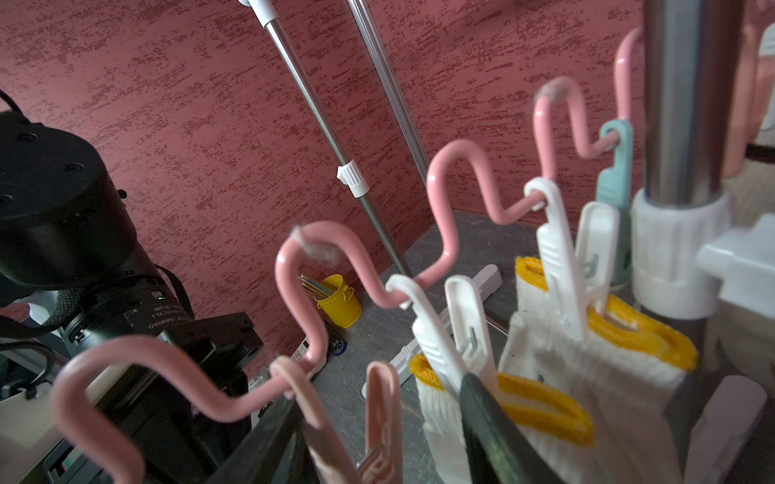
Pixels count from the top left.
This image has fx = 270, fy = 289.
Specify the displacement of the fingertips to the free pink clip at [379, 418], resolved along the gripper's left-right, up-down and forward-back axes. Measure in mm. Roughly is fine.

Left: 2 millimetres; down: 9 millimetres; back: 3 millimetres.

